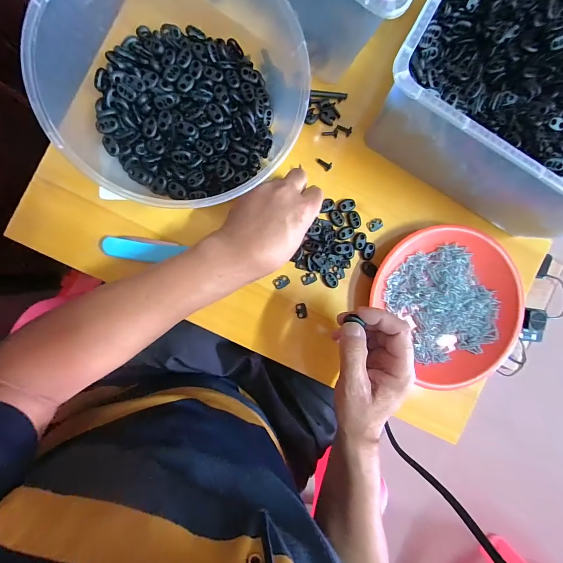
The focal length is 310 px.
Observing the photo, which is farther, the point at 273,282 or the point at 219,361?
the point at 219,361

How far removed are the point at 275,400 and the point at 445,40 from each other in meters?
0.491

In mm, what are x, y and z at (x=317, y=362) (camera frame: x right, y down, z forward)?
(45, 99, 382)

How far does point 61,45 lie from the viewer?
0.892ft

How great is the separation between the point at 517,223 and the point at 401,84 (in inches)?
9.23

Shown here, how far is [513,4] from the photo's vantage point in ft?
1.086

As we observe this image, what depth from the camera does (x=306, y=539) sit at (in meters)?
0.273

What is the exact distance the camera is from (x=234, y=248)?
0.944ft

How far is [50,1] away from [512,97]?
447 millimetres

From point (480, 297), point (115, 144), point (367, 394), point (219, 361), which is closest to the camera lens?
point (367, 394)

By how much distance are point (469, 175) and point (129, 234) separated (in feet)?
1.313

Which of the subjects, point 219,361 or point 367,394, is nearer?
point 367,394

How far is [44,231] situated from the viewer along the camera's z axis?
1.122ft

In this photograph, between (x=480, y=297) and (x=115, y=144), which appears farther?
(x=480, y=297)

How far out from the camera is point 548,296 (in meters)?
0.757

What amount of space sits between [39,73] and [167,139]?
110mm

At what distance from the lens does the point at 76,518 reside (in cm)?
18.5

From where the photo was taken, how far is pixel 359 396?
0.909 ft

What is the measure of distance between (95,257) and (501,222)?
483mm

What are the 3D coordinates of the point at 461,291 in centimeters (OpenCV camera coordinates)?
(22.1, 1.2, 38.3)

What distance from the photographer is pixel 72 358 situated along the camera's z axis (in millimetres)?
286

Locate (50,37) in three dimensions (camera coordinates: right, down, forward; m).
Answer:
(-0.193, -0.205, 0.261)

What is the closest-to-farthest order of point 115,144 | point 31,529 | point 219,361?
point 31,529, point 115,144, point 219,361
